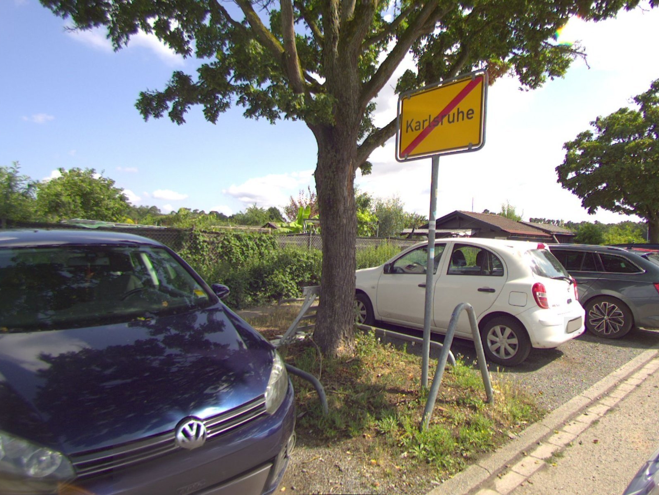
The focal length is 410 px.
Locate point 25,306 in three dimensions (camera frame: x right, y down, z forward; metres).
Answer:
(-2.39, 0.44, 3.32)

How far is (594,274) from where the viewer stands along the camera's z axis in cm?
662

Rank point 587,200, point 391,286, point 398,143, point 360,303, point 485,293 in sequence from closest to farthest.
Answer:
point 398,143
point 485,293
point 391,286
point 360,303
point 587,200

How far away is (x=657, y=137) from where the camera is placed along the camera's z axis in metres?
14.4

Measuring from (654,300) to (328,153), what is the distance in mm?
5524

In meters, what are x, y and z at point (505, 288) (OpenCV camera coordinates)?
(2.20, 0.49, 4.98)

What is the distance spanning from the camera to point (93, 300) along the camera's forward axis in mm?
3432

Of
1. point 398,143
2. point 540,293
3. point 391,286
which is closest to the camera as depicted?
point 398,143

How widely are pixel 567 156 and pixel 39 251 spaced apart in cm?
1610

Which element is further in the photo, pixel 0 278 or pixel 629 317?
pixel 629 317

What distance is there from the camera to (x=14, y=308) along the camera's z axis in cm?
332

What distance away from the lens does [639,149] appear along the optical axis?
41.3 feet

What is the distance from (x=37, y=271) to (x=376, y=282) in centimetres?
445

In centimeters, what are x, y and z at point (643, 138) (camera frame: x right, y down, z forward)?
(974, -324, 1225)

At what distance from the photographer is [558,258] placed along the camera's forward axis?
18.6ft

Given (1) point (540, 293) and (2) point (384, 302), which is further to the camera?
(2) point (384, 302)

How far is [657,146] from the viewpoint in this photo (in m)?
12.3

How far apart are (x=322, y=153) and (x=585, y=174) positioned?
42.1 ft

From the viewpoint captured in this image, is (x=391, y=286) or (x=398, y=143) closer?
(x=398, y=143)

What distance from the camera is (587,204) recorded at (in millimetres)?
13960

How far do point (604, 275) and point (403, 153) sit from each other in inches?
183

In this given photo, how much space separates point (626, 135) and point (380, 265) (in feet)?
48.1

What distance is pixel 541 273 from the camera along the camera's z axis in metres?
4.90
